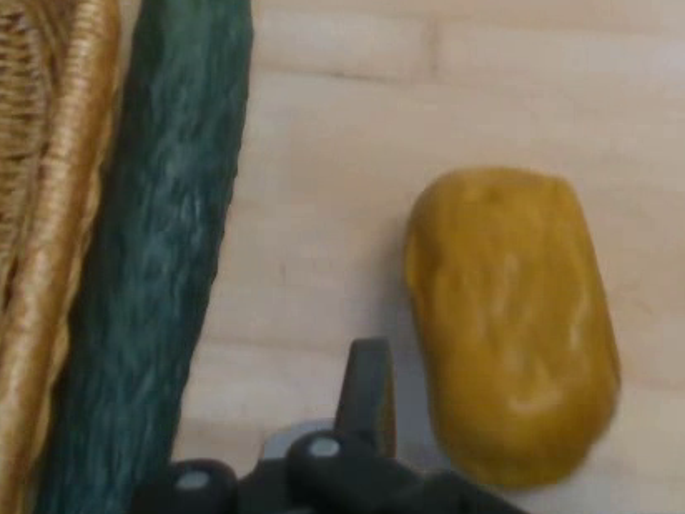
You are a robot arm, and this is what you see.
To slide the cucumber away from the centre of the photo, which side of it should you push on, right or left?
right

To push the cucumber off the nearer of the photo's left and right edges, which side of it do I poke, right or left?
right

